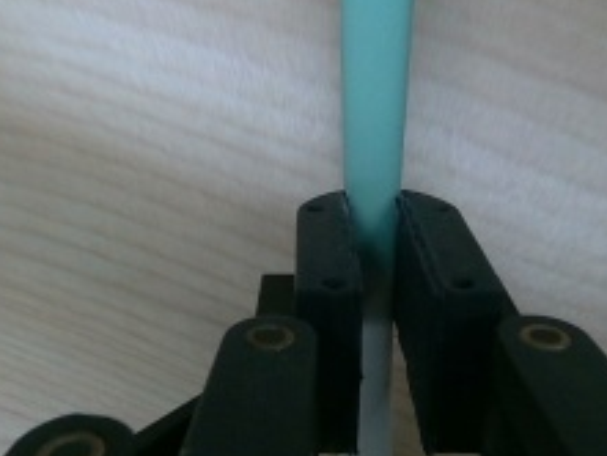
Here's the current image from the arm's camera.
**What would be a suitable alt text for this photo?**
A black robotic gripper holds a slender teal object above a pale wood-grain surface.

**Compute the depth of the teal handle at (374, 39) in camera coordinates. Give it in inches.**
~3 inches

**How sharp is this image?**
It is somewhat soft and blurry, with little fine detail.

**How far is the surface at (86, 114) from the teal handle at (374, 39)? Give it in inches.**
~3 inches

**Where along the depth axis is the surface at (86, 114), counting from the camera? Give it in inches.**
~5 inches

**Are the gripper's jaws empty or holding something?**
Holding something

